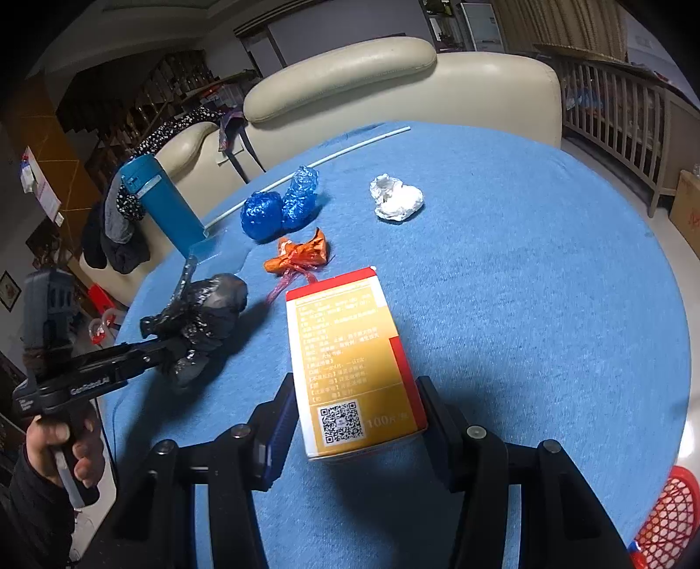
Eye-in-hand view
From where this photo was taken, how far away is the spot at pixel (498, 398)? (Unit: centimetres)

around 14.1 centimetres

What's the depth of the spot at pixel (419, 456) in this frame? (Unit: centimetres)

around 13.9 centimetres

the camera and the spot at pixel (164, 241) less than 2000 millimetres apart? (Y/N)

Y

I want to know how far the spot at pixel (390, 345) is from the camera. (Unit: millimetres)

around 104 millimetres

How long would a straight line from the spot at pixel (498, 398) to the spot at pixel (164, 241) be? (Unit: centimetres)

around 124.7 centimetres

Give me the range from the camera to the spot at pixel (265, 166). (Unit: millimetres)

around 692 millimetres

